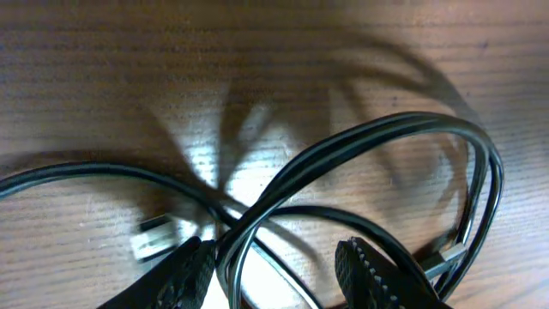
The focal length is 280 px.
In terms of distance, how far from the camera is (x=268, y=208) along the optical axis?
0.097 metres

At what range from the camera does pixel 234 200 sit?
0.346 feet

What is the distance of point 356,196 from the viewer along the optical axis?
12.2cm

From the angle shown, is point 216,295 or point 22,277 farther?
point 216,295

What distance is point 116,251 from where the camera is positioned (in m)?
0.102

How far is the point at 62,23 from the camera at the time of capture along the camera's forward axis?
0.067 metres

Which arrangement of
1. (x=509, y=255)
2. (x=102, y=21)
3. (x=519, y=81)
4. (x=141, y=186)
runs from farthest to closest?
(x=509, y=255) → (x=519, y=81) → (x=141, y=186) → (x=102, y=21)

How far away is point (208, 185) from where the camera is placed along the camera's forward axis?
0.327 feet

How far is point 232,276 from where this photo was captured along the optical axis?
115mm

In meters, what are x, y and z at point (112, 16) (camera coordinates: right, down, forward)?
(-0.041, -0.035, 0.069)

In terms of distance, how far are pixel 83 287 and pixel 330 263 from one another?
0.351 ft

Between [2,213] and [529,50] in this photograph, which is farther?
[529,50]

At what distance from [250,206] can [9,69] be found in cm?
8.1

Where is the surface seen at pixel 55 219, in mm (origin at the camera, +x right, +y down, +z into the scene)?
(-73, 21, 90)

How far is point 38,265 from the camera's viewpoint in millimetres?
97

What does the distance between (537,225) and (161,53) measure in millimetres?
235

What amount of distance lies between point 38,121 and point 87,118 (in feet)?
0.040
